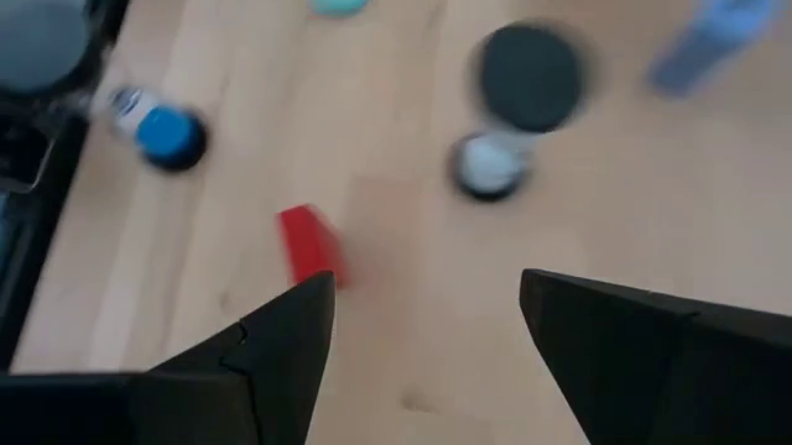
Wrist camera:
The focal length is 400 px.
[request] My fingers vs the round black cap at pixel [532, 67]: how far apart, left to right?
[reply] The left/right displacement of the round black cap at pixel [532, 67] relative to the tool tip is 4.2 cm to the right.
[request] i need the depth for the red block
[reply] The estimated depth of the red block from the camera is 18.2 cm.
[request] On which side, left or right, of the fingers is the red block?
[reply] From the hand's current position, the red block is to the left.
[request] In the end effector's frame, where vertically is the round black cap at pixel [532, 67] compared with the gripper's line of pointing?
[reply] In the eye-in-hand camera, the up/down gap between the gripper's aim and the round black cap at pixel [532, 67] is 5.7 cm up.
